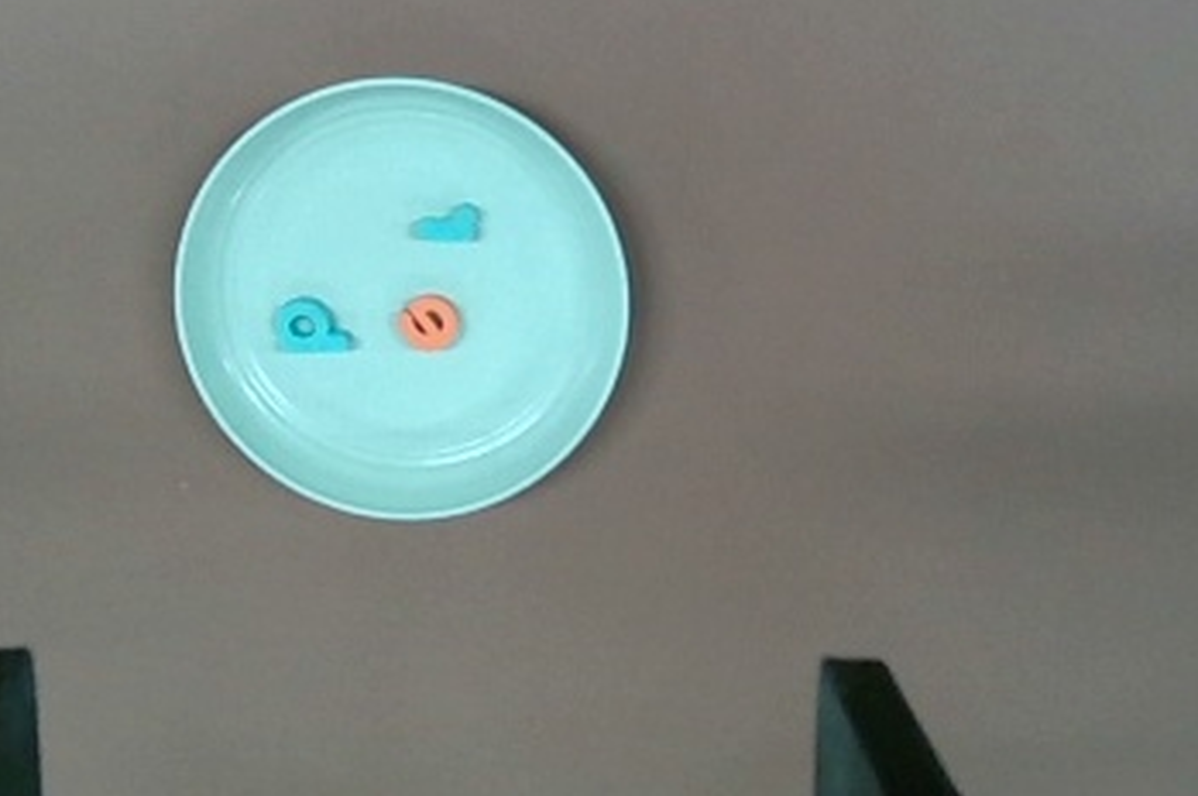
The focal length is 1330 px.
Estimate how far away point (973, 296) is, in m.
0.58
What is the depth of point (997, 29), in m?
0.56
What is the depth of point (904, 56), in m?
0.56
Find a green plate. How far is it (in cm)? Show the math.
Location: (523, 379)
Opposite edges: (187, 227), (620, 371)
Size in the image = sqrt((620 - 187)**2 + (371 - 227)**2) = 456 px
Real size ~ 19.9 cm
Distance = focal length * real size / size in the image = 1330 * 19.9 / 456 = 58.0 cm
